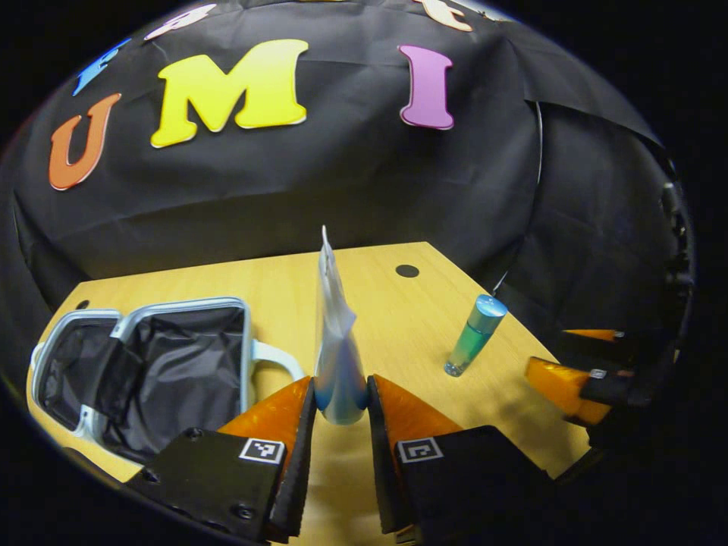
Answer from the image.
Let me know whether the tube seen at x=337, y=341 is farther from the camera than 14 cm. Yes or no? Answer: No.
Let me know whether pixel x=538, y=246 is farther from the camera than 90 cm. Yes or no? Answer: No.
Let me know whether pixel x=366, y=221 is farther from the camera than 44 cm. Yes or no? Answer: Yes.
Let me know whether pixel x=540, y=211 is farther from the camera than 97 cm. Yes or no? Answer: No.
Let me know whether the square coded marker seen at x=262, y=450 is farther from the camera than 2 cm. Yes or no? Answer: Yes.
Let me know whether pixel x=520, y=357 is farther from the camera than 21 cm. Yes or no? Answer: Yes.
